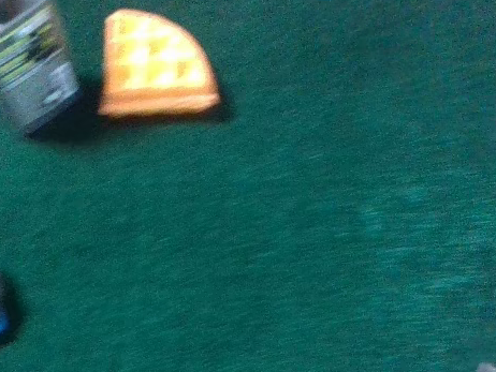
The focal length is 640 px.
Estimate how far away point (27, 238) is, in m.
0.474
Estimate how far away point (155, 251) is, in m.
0.462
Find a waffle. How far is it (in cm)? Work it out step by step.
Position in the image: (157, 70)
Edges: (159, 16), (159, 114)
Size in pixels = 114 - 16 = 98 px
Real size ≈ 7.4 cm
Depth = focal length * real size / size in pixels = 640 * 7.4 / 98 = 48.3 cm
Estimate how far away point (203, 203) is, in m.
0.475
